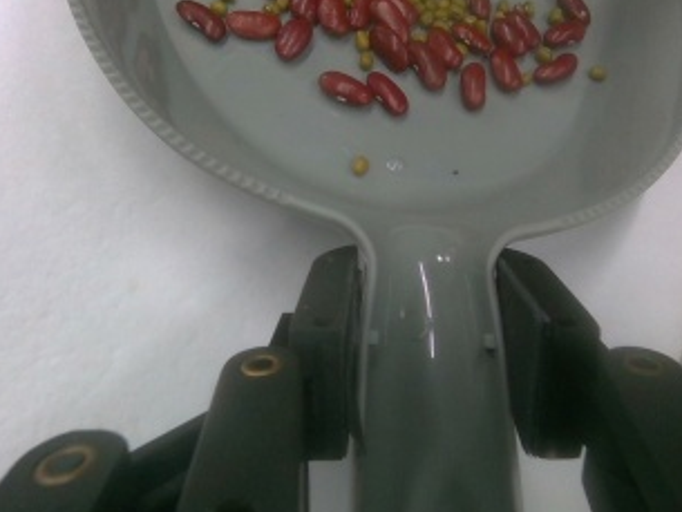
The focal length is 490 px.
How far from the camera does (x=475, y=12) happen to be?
0.492 ft

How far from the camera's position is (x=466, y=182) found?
126mm

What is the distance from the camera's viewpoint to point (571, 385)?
0.234 feet

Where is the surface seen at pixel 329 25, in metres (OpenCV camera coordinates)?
(-0.003, -0.066, 0.140)

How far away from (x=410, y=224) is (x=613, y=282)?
70 mm

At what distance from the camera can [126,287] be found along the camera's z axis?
0.122m

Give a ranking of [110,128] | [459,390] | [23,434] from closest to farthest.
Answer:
[459,390] → [23,434] → [110,128]

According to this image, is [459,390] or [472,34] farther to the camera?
[472,34]

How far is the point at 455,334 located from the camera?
8.7 cm

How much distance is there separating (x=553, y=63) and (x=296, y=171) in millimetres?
88

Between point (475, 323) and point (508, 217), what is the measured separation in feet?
0.105

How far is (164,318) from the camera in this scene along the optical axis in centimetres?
12.1

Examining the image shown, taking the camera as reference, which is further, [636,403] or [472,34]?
[472,34]

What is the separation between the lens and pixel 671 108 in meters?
0.120

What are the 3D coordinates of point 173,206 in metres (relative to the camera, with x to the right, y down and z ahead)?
(-0.043, -0.013, 0.130)

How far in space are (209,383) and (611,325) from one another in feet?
0.357

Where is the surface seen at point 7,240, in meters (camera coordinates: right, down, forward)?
(-0.080, -0.004, 0.123)

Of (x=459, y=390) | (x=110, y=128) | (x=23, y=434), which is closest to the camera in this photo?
(x=459, y=390)

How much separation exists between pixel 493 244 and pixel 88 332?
9.5cm

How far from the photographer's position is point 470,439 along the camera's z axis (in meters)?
0.078

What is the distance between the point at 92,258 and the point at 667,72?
0.522ft

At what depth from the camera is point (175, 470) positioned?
66 millimetres
